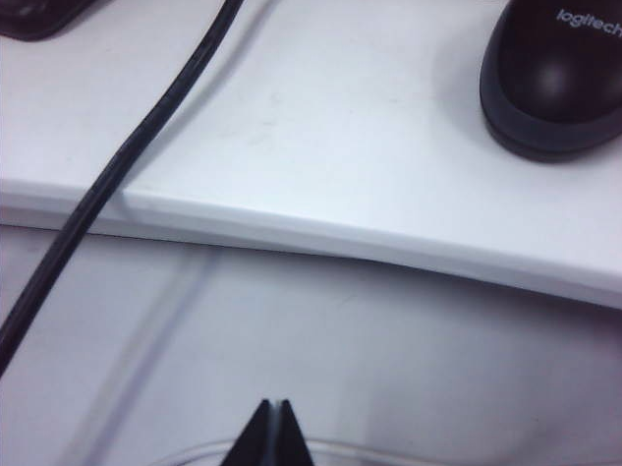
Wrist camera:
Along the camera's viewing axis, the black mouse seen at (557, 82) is 135 millimeters out.
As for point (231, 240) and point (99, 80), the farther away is point (99, 80).
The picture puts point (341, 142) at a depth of 159 millimeters.
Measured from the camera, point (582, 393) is 143 millimeters away.
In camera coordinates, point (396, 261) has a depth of 143 millimeters.
